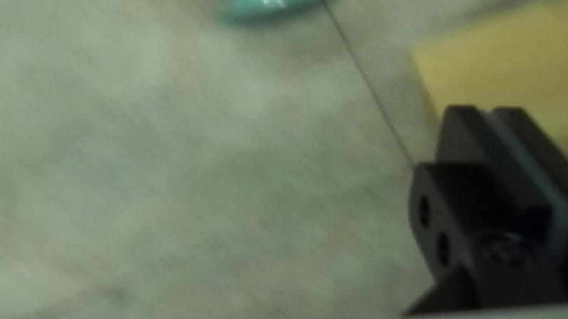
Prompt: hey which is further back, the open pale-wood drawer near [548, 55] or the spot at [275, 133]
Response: the spot at [275, 133]

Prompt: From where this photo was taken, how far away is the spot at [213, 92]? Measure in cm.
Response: 39.9 cm

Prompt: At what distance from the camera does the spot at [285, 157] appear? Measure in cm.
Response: 43.4 cm

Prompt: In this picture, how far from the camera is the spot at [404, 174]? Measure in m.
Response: 0.452 m

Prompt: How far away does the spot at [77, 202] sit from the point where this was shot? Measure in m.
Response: 0.442 m

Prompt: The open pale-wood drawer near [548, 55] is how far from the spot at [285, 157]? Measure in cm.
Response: 19.1 cm

